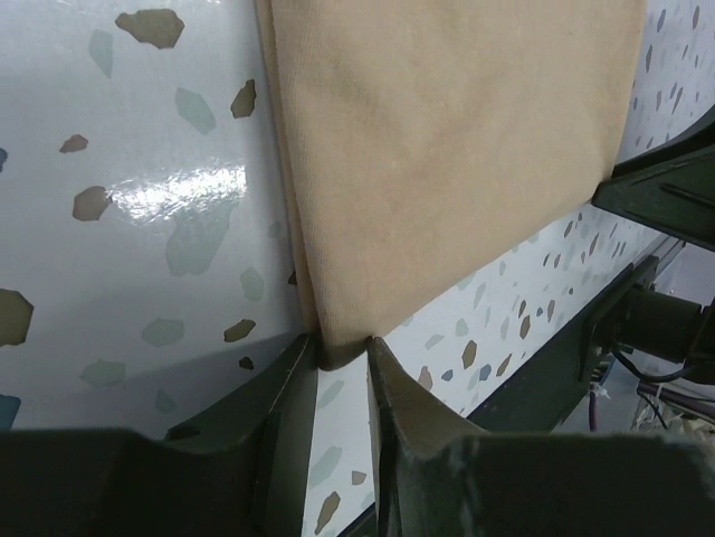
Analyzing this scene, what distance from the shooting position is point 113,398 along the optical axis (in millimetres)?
109

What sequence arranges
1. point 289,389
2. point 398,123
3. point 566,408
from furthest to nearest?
1. point 566,408
2. point 398,123
3. point 289,389

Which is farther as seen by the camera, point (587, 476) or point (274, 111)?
point (274, 111)

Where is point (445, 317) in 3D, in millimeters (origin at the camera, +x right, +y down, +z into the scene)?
(40, 22, 215)

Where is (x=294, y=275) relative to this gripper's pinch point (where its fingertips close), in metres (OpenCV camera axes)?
(-0.014, -0.023, -0.009)

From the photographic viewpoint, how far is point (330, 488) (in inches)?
7.40

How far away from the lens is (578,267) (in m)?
0.341

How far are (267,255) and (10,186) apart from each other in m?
0.062

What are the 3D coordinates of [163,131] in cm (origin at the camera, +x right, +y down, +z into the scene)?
(-4.6, -3.2, 9.9)

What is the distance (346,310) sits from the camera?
0.466ft

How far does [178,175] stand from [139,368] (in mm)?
50

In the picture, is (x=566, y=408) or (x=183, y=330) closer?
(x=183, y=330)

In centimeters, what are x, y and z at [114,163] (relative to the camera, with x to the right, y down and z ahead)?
(-5.4, -2.3, 9.4)

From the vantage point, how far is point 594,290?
0.394 m

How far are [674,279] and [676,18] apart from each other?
17.85 inches

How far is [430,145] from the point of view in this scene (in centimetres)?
14.8

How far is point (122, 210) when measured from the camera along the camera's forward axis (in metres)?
0.098

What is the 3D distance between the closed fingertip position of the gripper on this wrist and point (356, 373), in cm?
3.4

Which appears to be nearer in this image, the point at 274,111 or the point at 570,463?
the point at 570,463

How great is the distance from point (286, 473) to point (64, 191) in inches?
3.04

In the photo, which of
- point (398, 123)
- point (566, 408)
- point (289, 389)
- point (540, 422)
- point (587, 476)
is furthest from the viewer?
point (566, 408)

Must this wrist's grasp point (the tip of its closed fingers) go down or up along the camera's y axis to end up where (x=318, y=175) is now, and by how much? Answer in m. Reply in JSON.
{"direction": "up", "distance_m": 0.051}

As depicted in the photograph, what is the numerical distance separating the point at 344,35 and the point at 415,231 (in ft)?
0.221

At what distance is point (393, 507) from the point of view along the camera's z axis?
0.070 meters

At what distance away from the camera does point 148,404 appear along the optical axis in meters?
0.116

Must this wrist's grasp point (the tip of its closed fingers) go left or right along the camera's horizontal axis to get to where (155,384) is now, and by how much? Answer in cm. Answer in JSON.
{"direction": "left", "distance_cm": 4.8}

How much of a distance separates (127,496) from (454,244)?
150 mm
